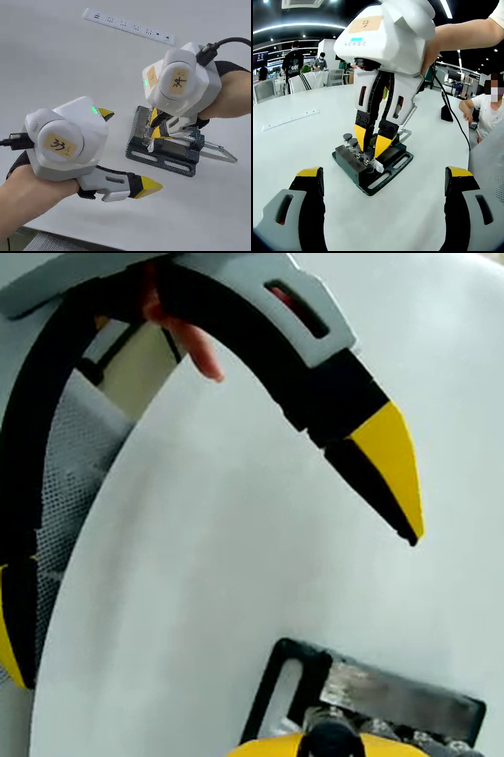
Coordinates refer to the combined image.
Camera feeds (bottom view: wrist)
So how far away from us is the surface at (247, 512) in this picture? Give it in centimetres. 21.6 centimetres from the camera.
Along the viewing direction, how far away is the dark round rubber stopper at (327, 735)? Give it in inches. Around 3.9 inches.
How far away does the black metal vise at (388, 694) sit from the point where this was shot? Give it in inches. I'd estimate 4.9 inches.
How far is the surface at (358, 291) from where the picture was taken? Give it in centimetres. 31.0 centimetres.
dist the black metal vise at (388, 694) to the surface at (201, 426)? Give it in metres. Just about 0.214 metres.
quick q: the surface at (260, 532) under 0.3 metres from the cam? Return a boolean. True
